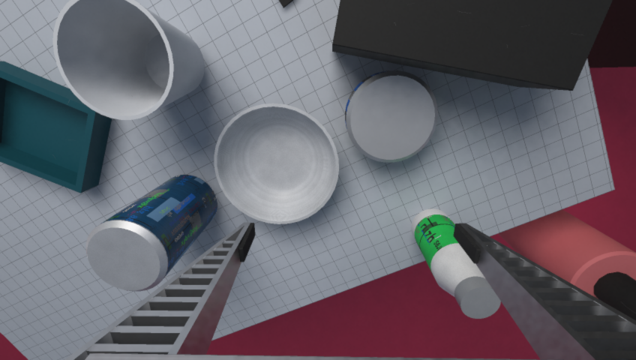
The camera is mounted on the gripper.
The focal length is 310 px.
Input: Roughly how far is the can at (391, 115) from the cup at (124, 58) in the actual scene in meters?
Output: Approx. 0.250 m.
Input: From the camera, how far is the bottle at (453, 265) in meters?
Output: Approx. 0.259 m.
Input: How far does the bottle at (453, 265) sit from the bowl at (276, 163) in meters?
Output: Approx. 0.198 m.
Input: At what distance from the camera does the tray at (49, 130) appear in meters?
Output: Approx. 0.334 m.
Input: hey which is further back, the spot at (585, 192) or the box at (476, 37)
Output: The spot at (585, 192).
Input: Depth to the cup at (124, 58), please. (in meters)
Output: Approx. 0.280 m.
